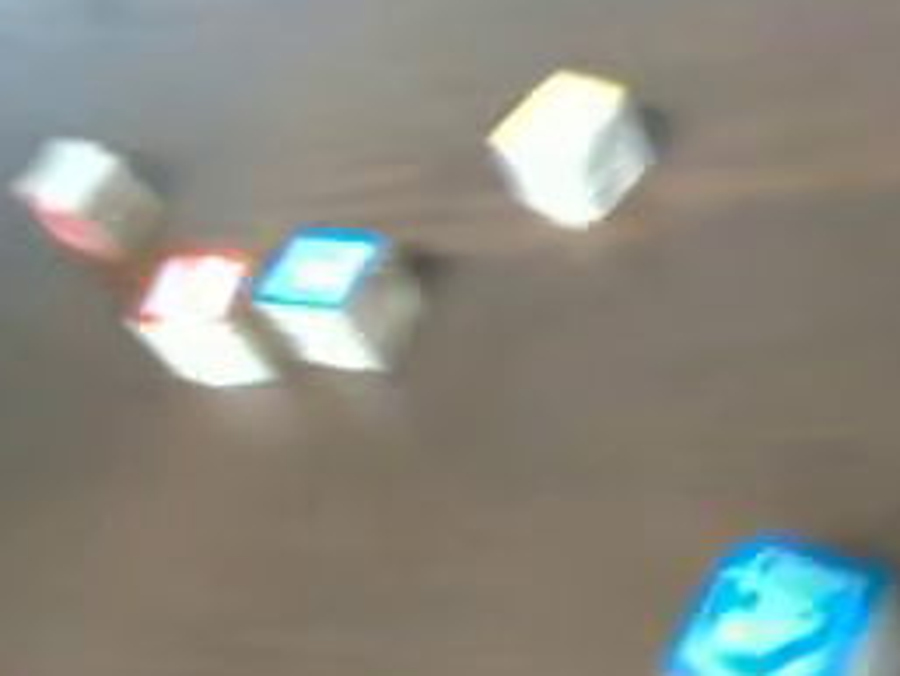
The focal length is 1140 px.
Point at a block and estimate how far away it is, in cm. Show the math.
Position in the image: (341, 295)
Endpoints: (272, 263), (407, 330)
Apparent size = √((407 − 272)² + (330 − 263)²) = 151 px
Actual size ≈ 4.5 cm
Distance = focal length × actual size / apparent size = 1140 × 4.5 / 151 = 34.0 cm
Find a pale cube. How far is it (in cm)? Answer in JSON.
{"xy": [85, 190], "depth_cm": 42.9}
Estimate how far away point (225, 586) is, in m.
0.32
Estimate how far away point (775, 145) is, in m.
0.33
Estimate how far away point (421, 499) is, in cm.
30.5
